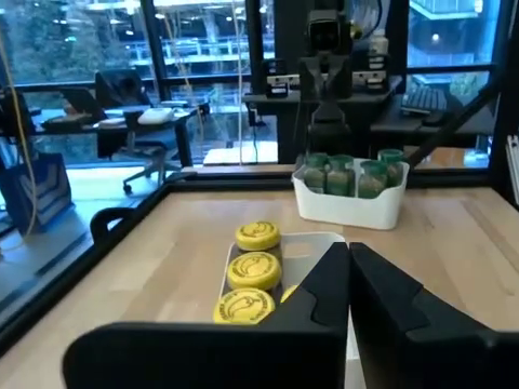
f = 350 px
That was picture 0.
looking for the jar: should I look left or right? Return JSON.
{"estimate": "right"}
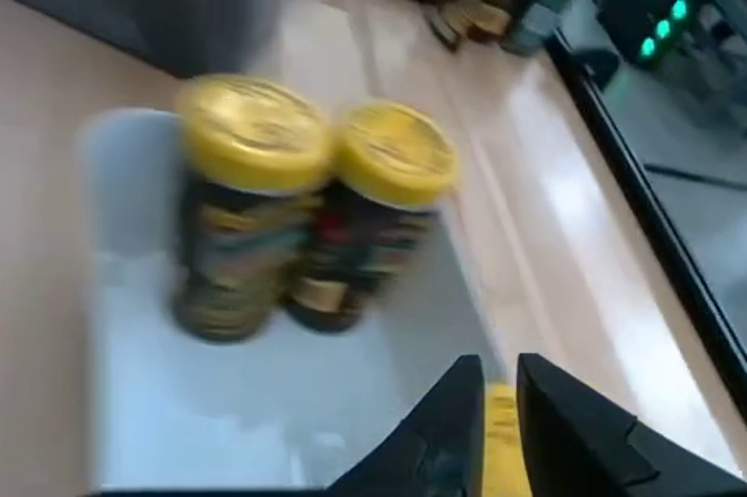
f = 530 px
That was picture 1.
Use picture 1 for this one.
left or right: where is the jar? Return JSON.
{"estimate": "left"}
